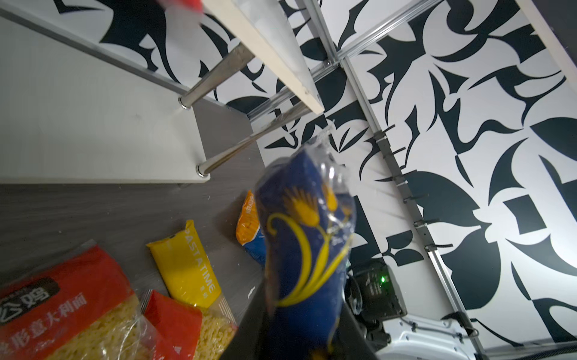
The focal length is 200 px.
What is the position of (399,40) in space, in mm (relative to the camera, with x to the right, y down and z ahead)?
(368, -435, 705)

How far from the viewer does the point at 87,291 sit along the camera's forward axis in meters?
0.234

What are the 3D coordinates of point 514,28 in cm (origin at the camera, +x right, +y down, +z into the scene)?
(64.1, -39.5, 58.3)

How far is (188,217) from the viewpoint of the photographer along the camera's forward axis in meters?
0.437

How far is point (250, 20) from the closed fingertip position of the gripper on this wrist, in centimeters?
16.9

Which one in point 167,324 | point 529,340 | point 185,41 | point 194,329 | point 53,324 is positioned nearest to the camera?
point 53,324

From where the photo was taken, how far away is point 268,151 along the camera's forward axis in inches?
35.98

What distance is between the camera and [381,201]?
0.724 m

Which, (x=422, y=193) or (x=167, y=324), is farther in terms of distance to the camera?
(x=422, y=193)

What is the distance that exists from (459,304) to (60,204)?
0.950 m

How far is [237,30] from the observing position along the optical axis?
0.495ft

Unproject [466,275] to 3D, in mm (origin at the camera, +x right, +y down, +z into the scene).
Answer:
(530, 297, 620)

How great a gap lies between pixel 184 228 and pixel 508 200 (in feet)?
2.848

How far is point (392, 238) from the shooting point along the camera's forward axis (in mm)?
707

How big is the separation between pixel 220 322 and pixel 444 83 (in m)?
0.860

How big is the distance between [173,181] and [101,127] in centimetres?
12.7

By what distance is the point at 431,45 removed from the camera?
2.185 ft

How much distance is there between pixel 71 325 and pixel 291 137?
757 mm

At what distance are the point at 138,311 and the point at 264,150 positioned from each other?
28.07 inches

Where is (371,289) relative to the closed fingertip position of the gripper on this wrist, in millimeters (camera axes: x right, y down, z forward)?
(101, 92, 169)

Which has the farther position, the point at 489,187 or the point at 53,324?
the point at 489,187

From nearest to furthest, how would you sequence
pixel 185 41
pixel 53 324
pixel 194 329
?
pixel 53 324 < pixel 194 329 < pixel 185 41

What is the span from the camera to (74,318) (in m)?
0.218

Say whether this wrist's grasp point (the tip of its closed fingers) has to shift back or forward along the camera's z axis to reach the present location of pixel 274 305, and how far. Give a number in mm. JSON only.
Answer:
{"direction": "back", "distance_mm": 34}

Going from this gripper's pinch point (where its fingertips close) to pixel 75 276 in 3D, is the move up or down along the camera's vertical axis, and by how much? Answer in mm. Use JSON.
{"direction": "down", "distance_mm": 61}

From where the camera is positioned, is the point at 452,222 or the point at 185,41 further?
the point at 452,222

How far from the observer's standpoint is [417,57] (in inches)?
26.87
